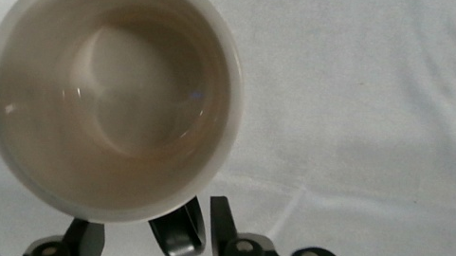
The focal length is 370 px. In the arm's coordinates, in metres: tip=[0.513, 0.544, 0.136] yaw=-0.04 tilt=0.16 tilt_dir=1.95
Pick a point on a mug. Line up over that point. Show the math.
Mug: pixel (112, 88)
Spot straight below the gripper: (172, 170)
Offset right in the image ~ -0.028 m
Offset up in the image ~ 0.057 m
Image right, in the arm's axes = (cos(yaw), sin(yaw)) = (cos(-0.04), sin(-0.04)) = (0.999, -0.040)
Image up, in the arm's axes = (-sin(yaw), cos(yaw)) = (0.040, 0.999)
Move = offset right * image right + offset up * image up = -0.028 * (0.999, -0.040) + 0.057 * (0.040, 0.999) = (-0.026, 0.058) m
Goal = tip + move = (0.513, 0.544) + (-0.026, 0.058) = (0.487, 0.602) m
Distance to move = sqrt((-0.026)**2 + 0.058**2) = 0.064 m
Lined up before the move (within 0.02 m)? 0.064 >= 0.02, so no
